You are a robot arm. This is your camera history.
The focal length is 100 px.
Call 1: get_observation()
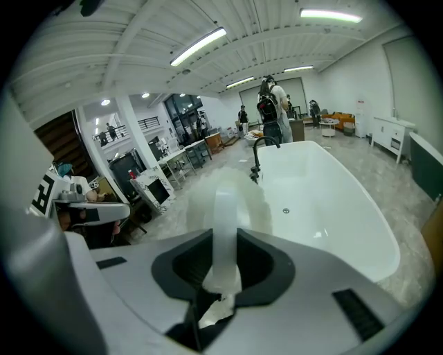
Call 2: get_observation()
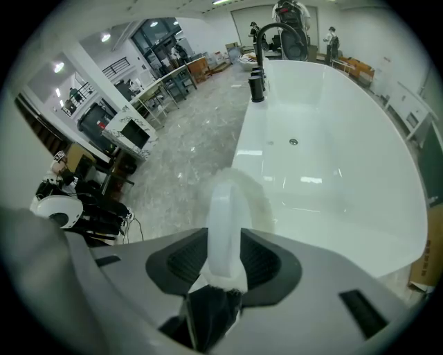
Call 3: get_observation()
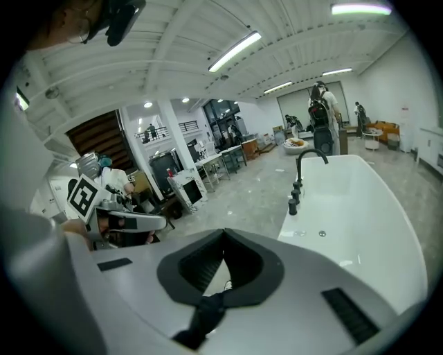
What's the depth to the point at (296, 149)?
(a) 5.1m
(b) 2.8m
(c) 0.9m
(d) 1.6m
(b) 2.8m
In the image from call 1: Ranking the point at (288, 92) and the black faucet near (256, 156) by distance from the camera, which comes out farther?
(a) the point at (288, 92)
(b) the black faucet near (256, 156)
(a) the point at (288, 92)
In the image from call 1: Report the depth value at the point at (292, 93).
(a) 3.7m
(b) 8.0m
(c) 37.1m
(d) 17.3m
(a) 3.7m
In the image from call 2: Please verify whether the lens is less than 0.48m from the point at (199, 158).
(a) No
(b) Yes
(a) No
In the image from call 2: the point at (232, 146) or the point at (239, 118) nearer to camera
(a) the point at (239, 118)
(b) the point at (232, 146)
(b) the point at (232, 146)
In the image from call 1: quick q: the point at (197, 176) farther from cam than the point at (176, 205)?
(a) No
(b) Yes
(b) Yes
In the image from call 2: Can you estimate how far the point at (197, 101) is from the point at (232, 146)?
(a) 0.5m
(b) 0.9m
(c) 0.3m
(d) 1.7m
(d) 1.7m
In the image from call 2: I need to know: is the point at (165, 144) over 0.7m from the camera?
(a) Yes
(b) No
(a) Yes
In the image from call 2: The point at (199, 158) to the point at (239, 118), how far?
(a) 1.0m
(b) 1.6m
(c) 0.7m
(c) 0.7m
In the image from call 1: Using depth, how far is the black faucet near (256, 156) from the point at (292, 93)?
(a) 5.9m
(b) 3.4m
(a) 5.9m
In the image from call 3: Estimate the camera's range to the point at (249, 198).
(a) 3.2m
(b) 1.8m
(b) 1.8m
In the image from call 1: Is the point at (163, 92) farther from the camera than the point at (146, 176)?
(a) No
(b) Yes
(b) Yes
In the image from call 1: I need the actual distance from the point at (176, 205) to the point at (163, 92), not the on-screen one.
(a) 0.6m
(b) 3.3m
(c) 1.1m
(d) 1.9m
(b) 3.3m
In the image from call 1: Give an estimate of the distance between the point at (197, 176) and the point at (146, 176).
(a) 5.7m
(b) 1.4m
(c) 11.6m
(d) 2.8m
(b) 1.4m
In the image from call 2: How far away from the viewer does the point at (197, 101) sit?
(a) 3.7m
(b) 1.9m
(b) 1.9m
